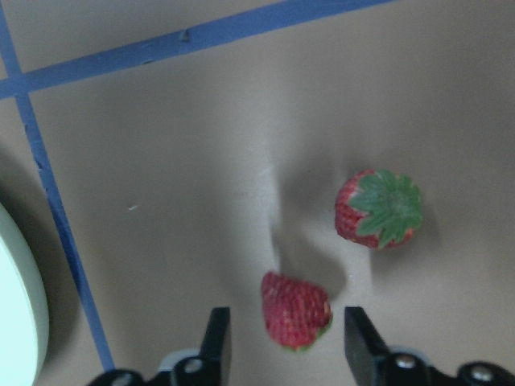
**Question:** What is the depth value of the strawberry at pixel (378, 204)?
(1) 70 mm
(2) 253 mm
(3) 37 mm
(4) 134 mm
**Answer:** 4

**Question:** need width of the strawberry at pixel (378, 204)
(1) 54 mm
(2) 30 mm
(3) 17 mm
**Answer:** 2

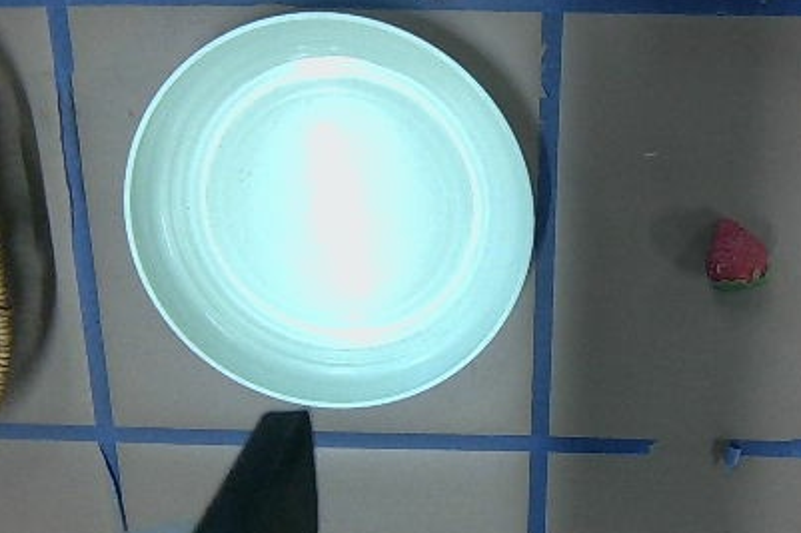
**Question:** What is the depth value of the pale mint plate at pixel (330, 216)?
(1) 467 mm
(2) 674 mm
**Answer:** 1

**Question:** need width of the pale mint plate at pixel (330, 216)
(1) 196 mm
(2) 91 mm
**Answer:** 1

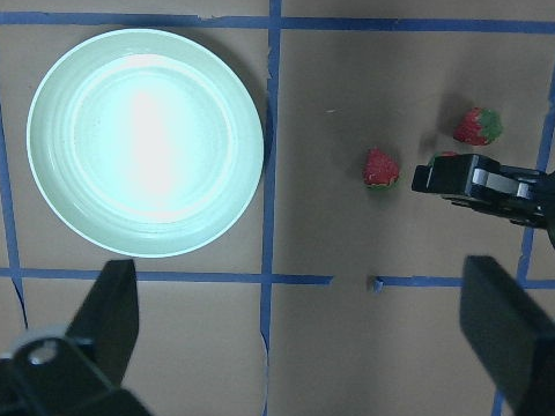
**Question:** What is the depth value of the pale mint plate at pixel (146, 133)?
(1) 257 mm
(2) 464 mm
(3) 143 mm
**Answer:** 2

